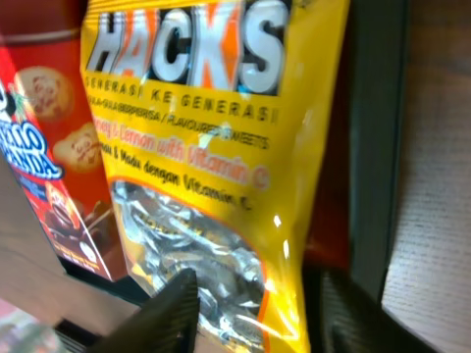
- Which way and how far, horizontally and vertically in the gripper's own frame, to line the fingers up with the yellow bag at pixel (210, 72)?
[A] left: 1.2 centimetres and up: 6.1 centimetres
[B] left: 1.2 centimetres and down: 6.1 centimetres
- A
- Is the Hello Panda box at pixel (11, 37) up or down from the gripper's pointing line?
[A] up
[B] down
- A
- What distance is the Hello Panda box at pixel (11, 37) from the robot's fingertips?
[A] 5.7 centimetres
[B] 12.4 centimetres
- B
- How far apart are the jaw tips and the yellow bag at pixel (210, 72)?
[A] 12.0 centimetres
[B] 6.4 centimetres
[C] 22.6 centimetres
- B
